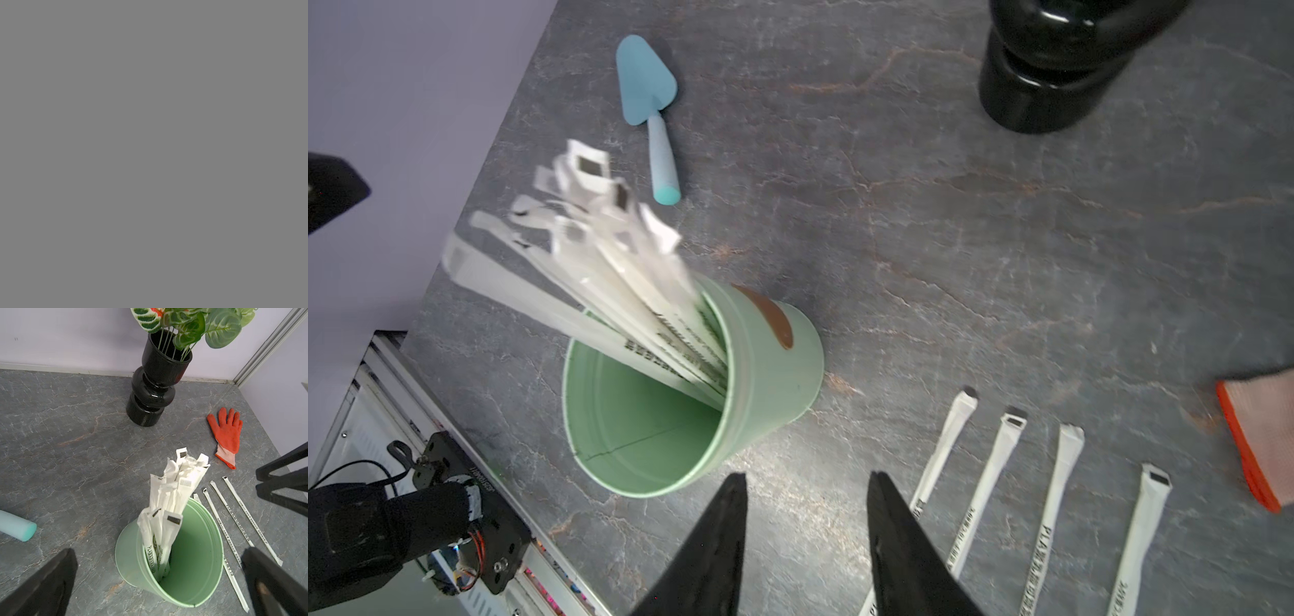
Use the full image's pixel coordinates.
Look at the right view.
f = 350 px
Could you work out how far sideways the hand needs to shift to line up with the teal trowel located at <653, 117>? In centimetres, please.
Answer:
Left 16.9 centimetres
Determine whether the mint-green cup located at <766, 369> is within 5 centimetres of the end-effector fingertips.
Answer:
Nope
How far does the TCP still need to travel forward to reach the level of the teal trowel located at <653, 117>? In centimetres, please.
Answer:
About 36.1 centimetres
As viewed from the wrist camera, by how much is the teal trowel located at <653, 117> above or below the gripper's line? In centimetres, please.
Answer:
Up 8.6 centimetres
